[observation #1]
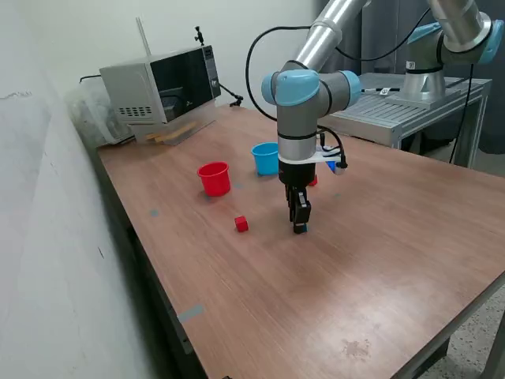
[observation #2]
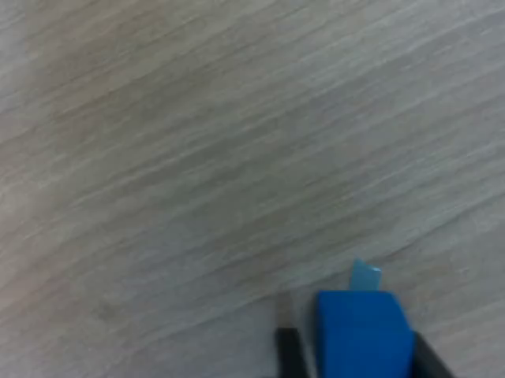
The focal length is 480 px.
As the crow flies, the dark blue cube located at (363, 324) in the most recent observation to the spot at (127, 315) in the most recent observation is 8 cm.
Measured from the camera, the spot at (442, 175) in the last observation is 15 cm away.
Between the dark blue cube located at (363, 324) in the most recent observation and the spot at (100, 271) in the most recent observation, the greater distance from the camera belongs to the spot at (100, 271) in the most recent observation.
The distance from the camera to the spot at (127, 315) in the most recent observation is 17 cm.
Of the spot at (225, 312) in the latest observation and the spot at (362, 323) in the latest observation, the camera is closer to the spot at (362, 323) in the latest observation.
